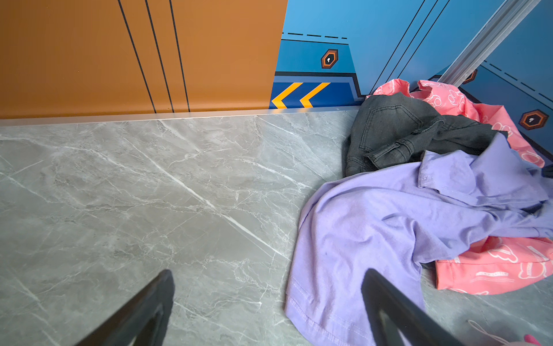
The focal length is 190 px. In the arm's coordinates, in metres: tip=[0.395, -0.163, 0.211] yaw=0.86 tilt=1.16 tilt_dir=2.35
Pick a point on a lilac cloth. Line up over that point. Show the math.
Lilac cloth: at (396, 218)
Where the gripper would land: (241, 318)
Gap right in the image ≈ 0.234 m
Gap up in the image ≈ 0.118 m
Image right, in the arm's axes = (cos(yaw), sin(yaw)) = (cos(0.86), sin(0.86)) = (0.652, 0.758)
Image up, in the arm's axes = (-sin(yaw), cos(yaw)) = (-0.758, 0.652)
Move = gap right · image right + gap up · image up = 0.234 · (0.652, 0.758) + 0.118 · (-0.758, 0.652) = (0.063, 0.254) m
New position = tip + move = (0.395, -0.163) + (0.063, 0.254) = (0.458, 0.091) m
Distance to move = √(0.063² + 0.254²) = 0.262 m
Lined up already (within 0.02 m)? 0.262 ≥ 0.02, so no
